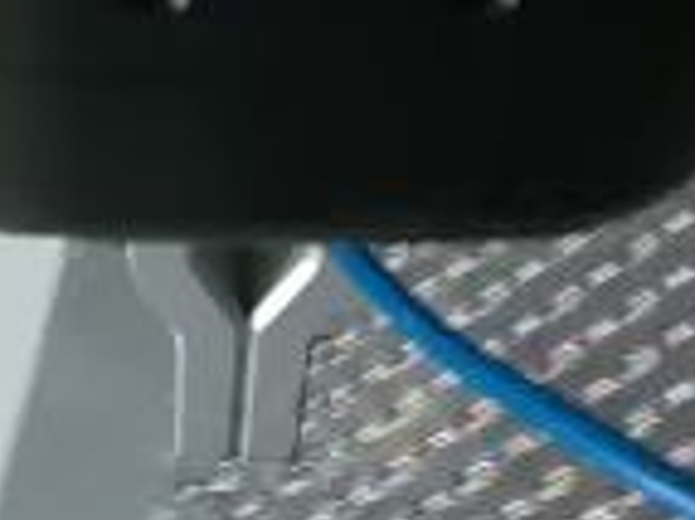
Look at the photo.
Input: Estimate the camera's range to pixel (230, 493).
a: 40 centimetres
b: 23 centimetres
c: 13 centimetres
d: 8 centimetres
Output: a
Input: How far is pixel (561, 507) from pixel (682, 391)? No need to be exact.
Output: 5 centimetres
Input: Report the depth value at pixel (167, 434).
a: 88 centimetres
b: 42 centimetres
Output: b
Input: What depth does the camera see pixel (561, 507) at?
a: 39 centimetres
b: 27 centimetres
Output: a
